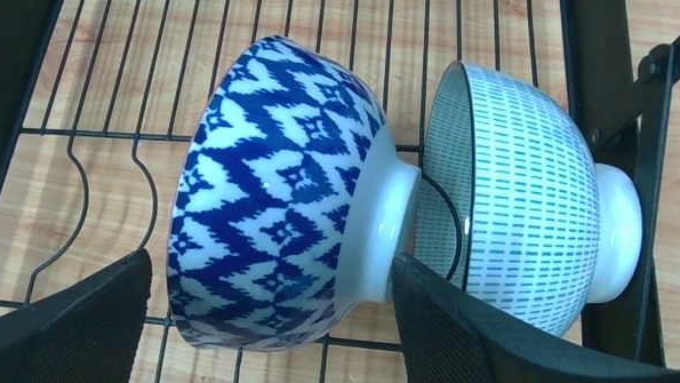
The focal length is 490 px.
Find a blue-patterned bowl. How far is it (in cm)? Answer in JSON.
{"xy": [300, 183], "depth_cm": 11.9}
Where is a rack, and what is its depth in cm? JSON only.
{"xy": [128, 12], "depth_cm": 30.4}
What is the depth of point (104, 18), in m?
0.294
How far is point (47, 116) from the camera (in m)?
0.286
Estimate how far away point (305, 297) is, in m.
0.127
